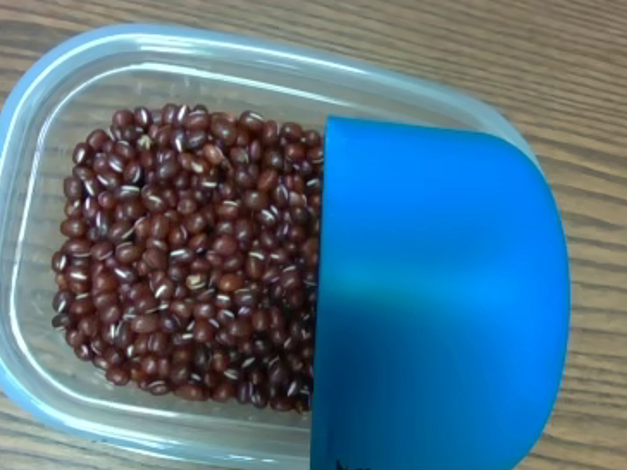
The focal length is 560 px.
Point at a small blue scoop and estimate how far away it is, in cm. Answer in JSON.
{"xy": [443, 267], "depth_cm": 9.7}
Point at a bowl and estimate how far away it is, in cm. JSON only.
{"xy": [133, 66], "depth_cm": 15.5}
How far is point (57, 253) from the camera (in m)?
0.17
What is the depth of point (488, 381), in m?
0.10
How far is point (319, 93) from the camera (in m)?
0.17
